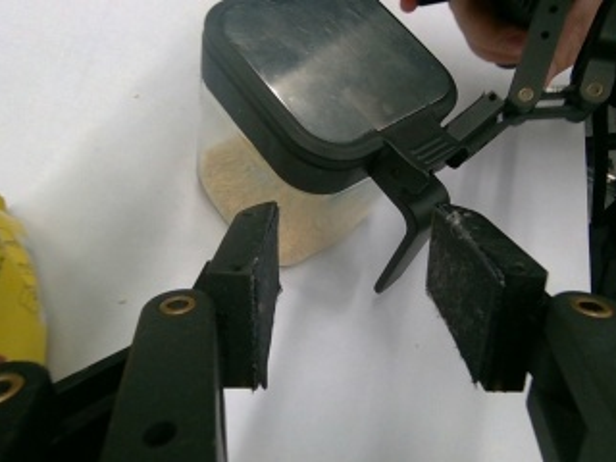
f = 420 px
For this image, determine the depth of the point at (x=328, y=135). 0.130 m or so.
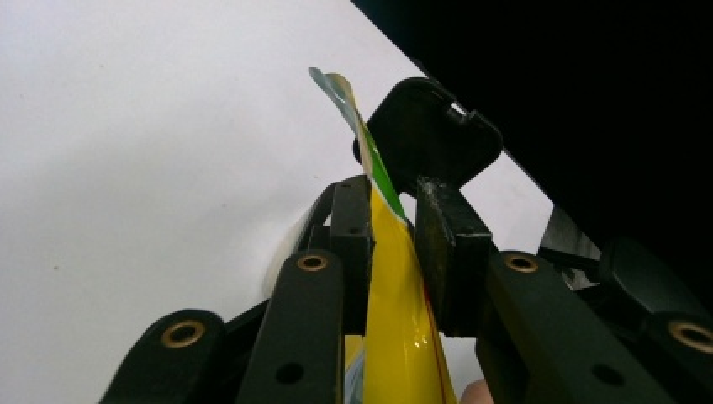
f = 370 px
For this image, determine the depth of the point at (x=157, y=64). 0.302 m or so.
